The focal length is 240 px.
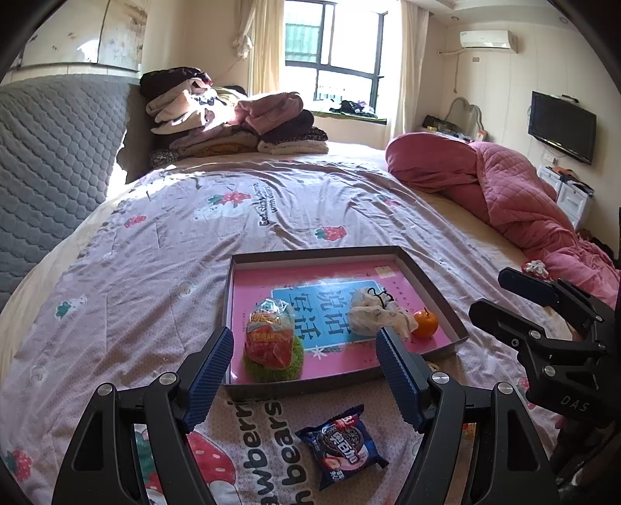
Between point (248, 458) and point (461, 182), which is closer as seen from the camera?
point (248, 458)

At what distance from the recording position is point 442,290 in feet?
1.234

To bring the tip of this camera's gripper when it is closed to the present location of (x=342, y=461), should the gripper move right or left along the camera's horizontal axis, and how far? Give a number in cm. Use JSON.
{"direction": "right", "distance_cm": 3.0}

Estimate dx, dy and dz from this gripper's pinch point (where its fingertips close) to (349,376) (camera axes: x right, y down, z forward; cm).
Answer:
(4.3, 7.6, 9.0)

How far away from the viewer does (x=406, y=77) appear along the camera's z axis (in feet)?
6.640

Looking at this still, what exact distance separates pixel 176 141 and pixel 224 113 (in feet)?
1.012

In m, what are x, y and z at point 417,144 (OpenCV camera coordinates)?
(0.438, -0.482, 0.784)

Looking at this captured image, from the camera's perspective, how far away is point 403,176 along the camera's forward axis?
0.850m

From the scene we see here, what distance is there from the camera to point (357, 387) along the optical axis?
0.767 feet

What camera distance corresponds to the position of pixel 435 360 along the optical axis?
0.255 metres

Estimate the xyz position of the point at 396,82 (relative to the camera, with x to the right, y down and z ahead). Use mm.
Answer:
(1104, -2256, 2144)

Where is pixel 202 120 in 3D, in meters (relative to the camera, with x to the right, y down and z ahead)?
(-0.526, -0.734, 0.957)

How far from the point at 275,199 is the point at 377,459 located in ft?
1.940

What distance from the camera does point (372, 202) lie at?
645 mm

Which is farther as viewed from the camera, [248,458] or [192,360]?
[248,458]

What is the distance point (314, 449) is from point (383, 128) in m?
3.245

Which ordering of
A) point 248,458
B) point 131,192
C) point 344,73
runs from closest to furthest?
point 248,458 < point 131,192 < point 344,73

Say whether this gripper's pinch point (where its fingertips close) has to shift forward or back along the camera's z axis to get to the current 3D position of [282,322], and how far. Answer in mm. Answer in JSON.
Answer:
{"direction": "forward", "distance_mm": 103}

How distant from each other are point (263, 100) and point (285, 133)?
0.220 m

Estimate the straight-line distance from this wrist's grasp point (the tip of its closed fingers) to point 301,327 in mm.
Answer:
175

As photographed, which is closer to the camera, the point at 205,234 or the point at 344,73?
the point at 205,234

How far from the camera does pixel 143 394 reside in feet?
0.209

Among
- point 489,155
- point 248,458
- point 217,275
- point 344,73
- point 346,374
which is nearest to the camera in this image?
point 248,458

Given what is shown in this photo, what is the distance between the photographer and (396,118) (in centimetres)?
235.2

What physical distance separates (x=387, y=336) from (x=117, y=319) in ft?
1.173

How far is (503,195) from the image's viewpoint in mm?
546

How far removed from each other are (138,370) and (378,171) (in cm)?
95.2
